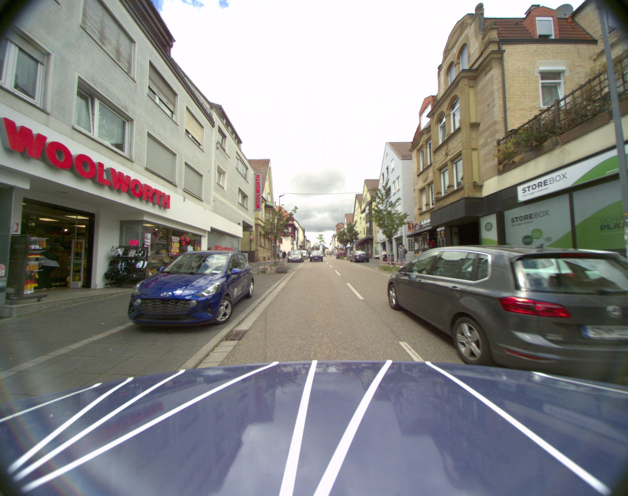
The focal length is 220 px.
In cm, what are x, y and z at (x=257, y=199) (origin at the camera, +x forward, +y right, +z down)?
(2293, -601, -527)

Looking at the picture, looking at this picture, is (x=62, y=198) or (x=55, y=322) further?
(x=62, y=198)

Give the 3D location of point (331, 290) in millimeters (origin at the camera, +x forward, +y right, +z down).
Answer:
(8398, 603, 1536)

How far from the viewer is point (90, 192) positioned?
6152 mm

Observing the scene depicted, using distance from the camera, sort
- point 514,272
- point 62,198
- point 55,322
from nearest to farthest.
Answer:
point 514,272 → point 55,322 → point 62,198

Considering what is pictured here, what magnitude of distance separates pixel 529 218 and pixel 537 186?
1260 millimetres

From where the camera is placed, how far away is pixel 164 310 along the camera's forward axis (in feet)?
12.5

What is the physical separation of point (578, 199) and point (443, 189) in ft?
24.4

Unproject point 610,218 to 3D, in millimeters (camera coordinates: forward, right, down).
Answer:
(6618, 8870, -955)

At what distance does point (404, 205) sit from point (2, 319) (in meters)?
24.3

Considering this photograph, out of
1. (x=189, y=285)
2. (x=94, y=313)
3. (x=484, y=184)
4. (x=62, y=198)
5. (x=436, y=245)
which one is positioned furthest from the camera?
(x=436, y=245)

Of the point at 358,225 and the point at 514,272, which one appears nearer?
the point at 514,272

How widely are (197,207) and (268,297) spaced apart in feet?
24.1

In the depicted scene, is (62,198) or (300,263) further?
(300,263)

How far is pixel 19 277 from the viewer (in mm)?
4741

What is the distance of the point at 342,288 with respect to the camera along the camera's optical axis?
29.2ft

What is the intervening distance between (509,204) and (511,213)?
425 mm

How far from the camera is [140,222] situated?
8260mm

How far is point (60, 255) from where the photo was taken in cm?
879

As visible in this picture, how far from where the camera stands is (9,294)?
4727mm

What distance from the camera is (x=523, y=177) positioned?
9473 millimetres

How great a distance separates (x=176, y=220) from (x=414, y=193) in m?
21.0

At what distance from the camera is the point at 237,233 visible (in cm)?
1782
